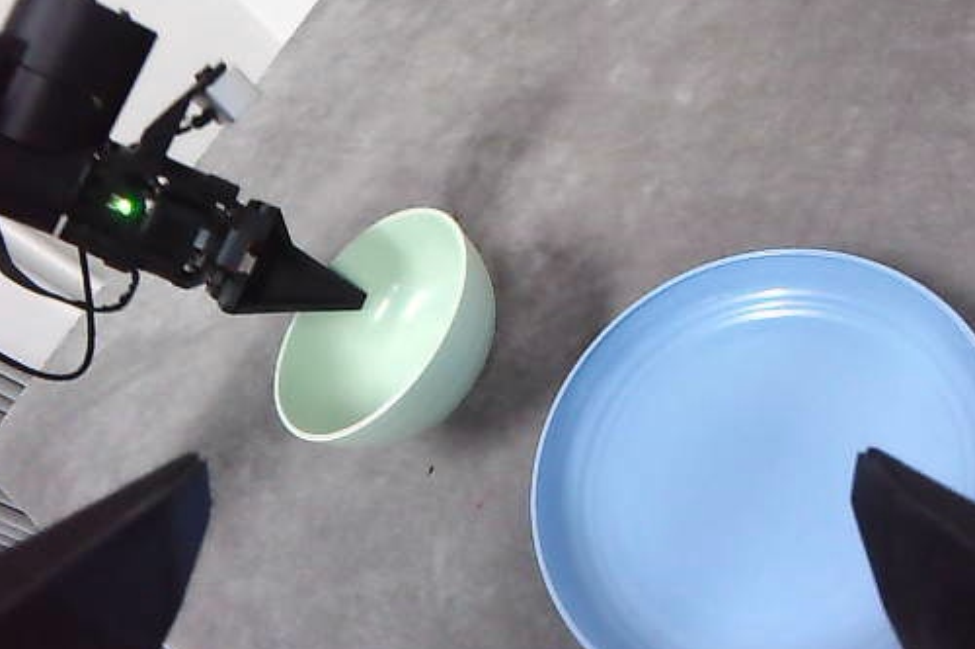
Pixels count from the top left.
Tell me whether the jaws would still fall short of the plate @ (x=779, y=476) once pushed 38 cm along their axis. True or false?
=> false
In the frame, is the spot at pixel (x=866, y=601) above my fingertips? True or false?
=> false
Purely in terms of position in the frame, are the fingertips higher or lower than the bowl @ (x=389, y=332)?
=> lower
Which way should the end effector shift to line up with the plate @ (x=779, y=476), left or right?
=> right
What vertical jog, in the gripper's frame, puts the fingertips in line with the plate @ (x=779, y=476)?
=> 14.2 cm down
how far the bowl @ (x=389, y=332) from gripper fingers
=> 40.1 cm
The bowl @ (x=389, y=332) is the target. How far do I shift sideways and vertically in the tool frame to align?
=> 8.3 cm left, then 15.0 cm down
